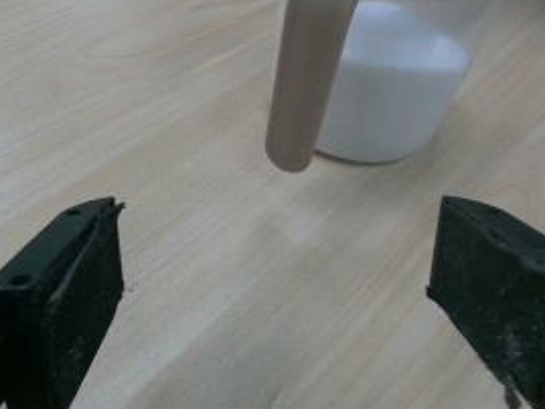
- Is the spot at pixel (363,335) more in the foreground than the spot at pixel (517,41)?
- yep
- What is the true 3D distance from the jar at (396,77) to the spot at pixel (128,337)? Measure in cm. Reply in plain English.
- The distance of the jar at (396,77) from the spot at pixel (128,337) is about 12.3 cm.
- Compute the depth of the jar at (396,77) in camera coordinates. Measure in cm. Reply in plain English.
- The range from the camera to the jar at (396,77) is 15.5 cm.
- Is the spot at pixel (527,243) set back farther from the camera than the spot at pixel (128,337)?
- nope
